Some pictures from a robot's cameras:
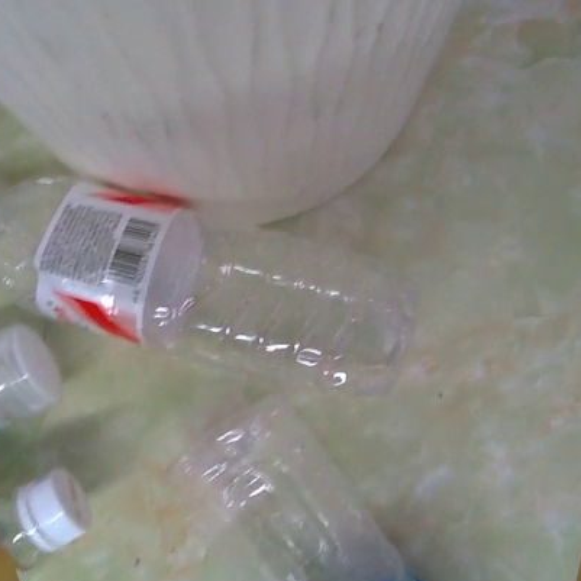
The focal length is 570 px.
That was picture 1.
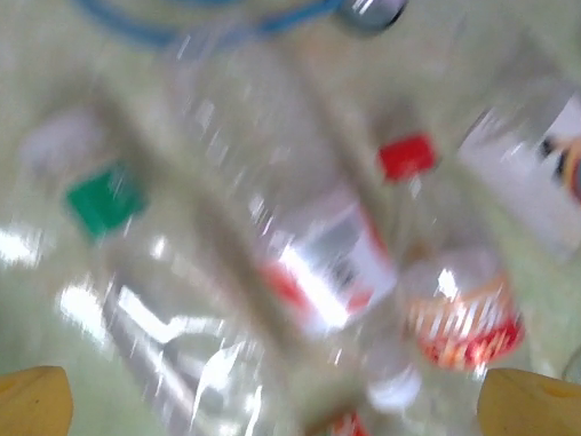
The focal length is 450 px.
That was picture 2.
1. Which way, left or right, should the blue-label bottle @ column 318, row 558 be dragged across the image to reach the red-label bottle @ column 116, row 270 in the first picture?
left
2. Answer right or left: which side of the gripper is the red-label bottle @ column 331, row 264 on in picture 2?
right
